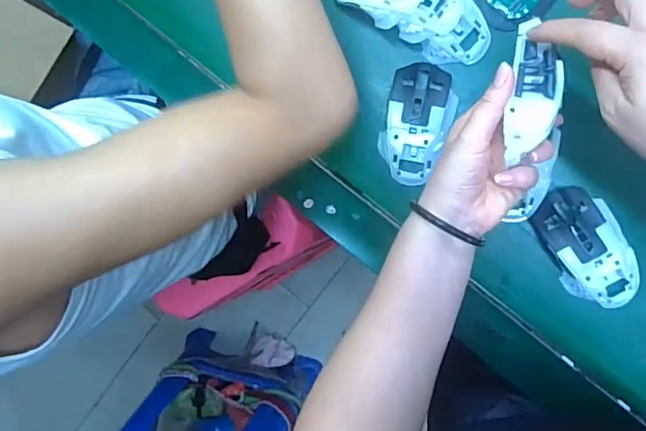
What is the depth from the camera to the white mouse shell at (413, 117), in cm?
48.2
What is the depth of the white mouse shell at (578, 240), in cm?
45.7
